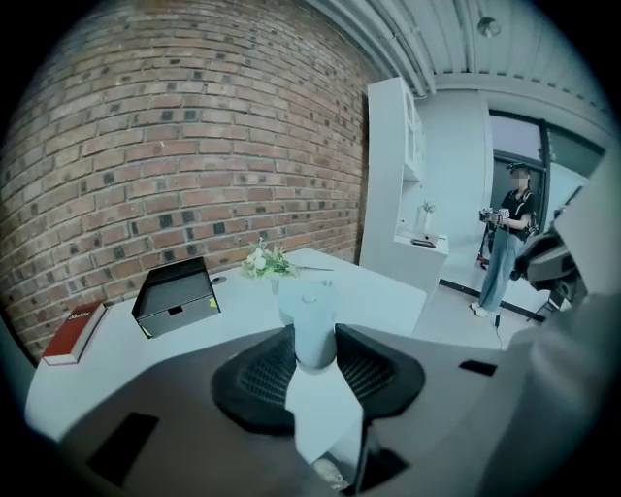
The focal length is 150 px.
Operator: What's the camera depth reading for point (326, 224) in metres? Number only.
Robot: 0.88
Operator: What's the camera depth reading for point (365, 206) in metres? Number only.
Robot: 1.14
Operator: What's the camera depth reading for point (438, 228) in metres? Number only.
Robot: 1.46
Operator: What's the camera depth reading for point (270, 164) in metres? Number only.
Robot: 0.54
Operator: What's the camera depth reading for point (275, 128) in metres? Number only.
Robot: 0.50
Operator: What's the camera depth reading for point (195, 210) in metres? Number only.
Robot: 0.41
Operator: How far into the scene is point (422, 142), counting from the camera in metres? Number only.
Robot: 1.08
